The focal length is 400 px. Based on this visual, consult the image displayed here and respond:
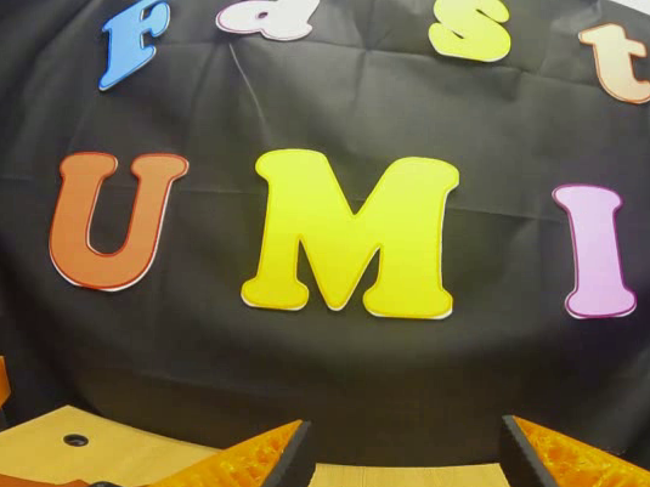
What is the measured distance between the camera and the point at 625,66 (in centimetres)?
68.2

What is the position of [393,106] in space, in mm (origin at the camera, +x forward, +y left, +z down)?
(695, -120, -298)

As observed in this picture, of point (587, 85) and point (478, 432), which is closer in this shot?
point (478, 432)

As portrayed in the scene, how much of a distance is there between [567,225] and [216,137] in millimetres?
692

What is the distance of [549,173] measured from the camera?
26.00 inches

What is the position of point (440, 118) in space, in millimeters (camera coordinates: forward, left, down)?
(688, -211, -274)

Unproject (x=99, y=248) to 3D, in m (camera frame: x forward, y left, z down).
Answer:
(0.660, 0.439, 0.007)

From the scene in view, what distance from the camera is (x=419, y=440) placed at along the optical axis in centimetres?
61.6

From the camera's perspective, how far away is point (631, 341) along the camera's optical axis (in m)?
0.59

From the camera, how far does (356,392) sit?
2.049ft

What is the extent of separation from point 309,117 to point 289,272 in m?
0.32

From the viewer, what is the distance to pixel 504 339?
0.61m

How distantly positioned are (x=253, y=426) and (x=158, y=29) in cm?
93.9

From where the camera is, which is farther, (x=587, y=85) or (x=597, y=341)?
(x=587, y=85)

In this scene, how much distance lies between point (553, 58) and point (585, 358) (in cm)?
77.3

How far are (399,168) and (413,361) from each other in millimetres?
380

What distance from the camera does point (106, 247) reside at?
661 millimetres

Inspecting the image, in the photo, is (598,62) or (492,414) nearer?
(492,414)

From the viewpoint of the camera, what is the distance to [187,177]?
68.5cm

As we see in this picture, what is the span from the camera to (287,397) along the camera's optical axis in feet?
2.08

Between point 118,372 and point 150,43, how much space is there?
2.497ft
